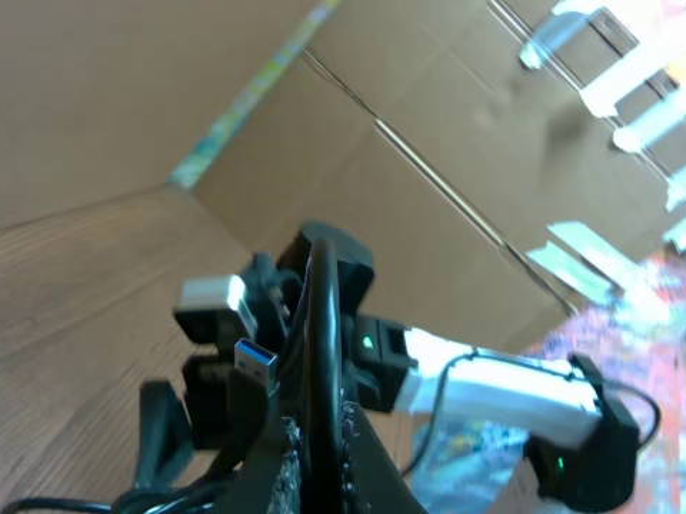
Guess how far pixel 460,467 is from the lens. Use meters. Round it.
The camera is 1.21 m from pixel 460,467.
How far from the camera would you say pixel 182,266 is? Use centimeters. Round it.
Close to 87 cm.
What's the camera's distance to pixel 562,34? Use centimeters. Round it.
About 88 cm from the camera.
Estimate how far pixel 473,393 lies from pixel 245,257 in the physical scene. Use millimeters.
Close to 767 mm.
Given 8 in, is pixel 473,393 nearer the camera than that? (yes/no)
No
